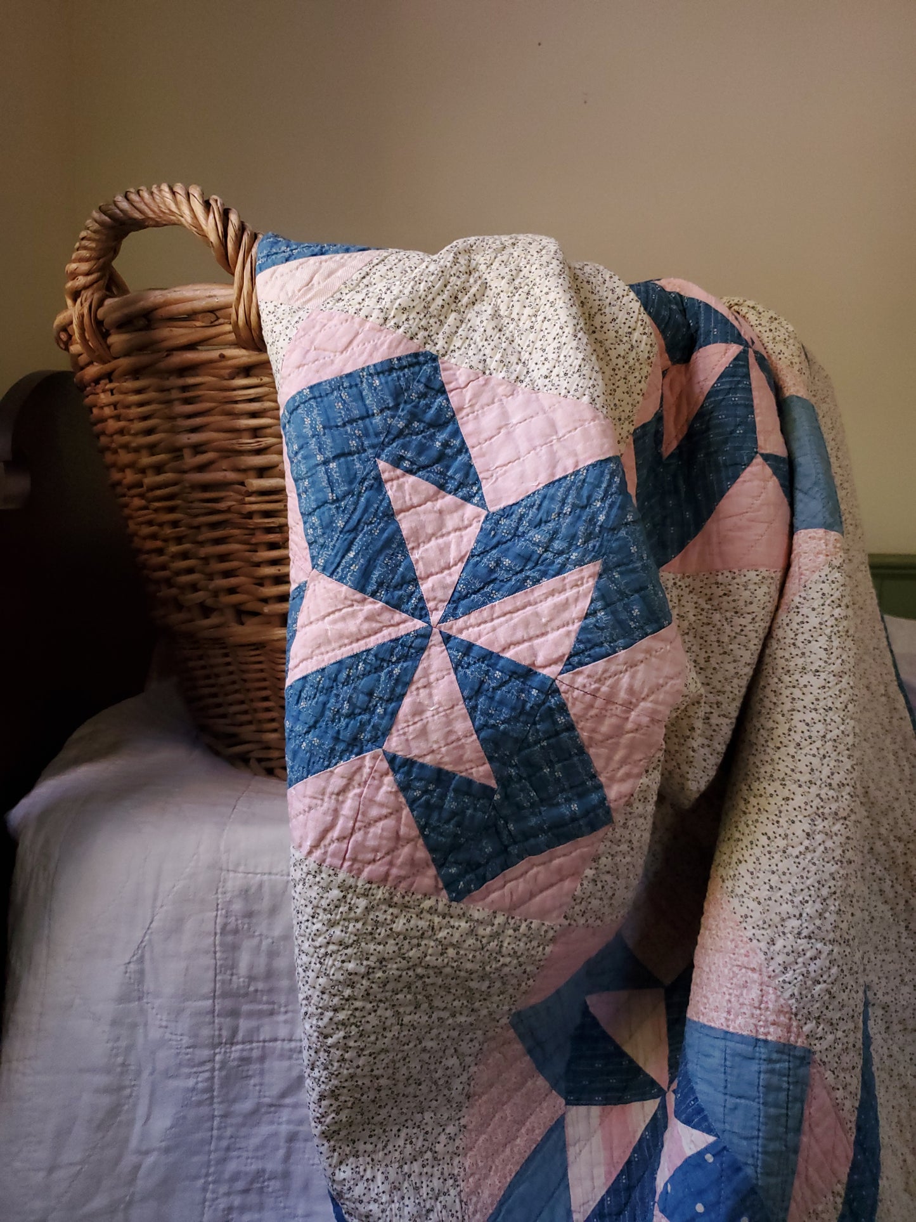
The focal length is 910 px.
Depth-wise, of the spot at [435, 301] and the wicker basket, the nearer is the spot at [435, 301].
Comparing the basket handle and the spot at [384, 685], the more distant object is the basket handle.
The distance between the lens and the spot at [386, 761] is 20.2in.
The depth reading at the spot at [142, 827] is 26.6in.
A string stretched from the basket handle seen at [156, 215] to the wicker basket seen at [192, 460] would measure 7.2in.
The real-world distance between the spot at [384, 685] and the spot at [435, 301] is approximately 9.8in.
